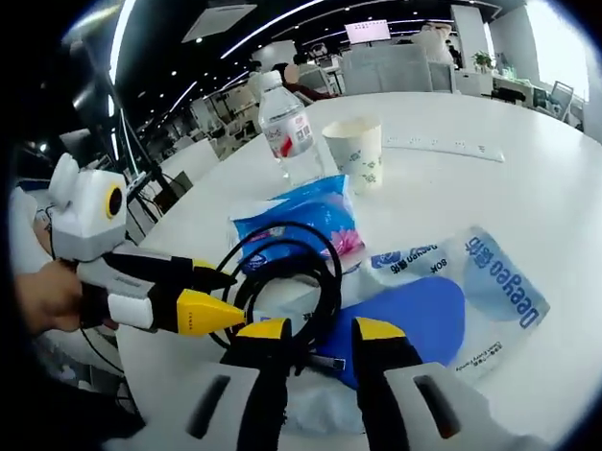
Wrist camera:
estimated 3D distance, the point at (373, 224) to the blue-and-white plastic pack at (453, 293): 12.0 cm.
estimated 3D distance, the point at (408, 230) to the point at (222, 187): 42.3 cm.
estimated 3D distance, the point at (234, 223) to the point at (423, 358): 22.3 cm.
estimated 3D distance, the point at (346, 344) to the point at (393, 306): 4.6 cm.
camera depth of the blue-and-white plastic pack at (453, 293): 11.8 cm.
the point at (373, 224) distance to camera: 21.9 cm.
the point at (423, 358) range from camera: 9.6 cm.
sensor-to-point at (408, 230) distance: 19.4 cm.
